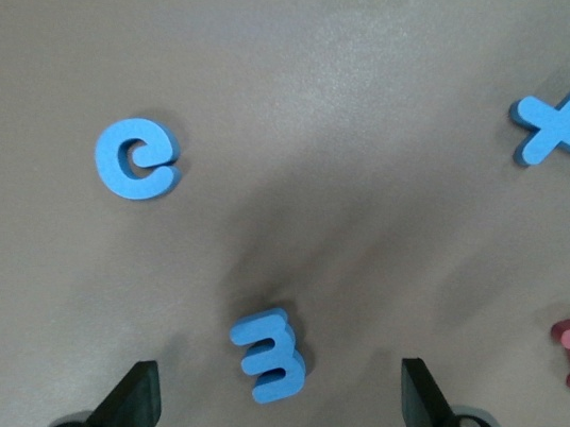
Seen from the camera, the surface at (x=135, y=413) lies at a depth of 130mm.
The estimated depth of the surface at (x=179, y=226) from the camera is 172mm.
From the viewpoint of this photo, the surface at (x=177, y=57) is 162mm away.
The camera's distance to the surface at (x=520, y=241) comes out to 160mm.
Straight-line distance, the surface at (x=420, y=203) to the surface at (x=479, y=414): 96mm.
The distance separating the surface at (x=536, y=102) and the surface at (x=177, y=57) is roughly 137mm.
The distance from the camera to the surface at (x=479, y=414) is 171mm.
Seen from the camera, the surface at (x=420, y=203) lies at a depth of 162mm.
